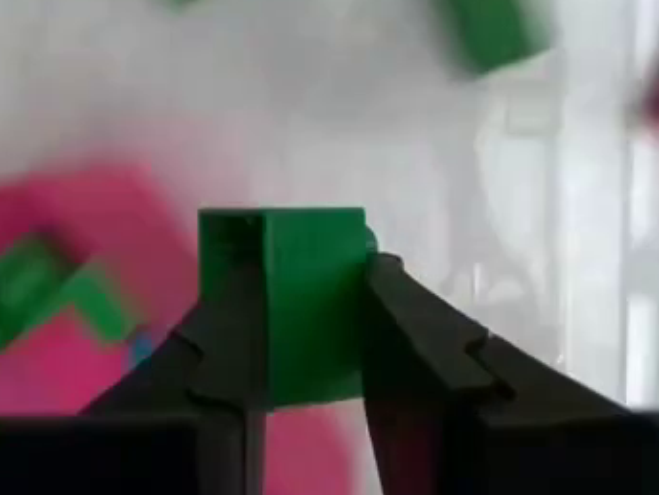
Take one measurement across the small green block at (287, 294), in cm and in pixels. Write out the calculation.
True size ~ 2.8 cm
Opposite edges: (287, 210), (287, 403)
Apparent size = 403 - 210 = 193 px
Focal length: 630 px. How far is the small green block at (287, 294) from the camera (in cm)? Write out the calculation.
Depth = focal length * true size / apparent size = 630 * 2.8 / 193 = 9.1 cm
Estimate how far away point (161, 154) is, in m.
0.24
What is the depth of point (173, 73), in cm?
22.8
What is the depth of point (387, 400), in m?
0.08
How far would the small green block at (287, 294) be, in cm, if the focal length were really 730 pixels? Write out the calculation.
Depth = focal length * true size / apparent size = 730 * 2.8 / 193 = 10.6 cm
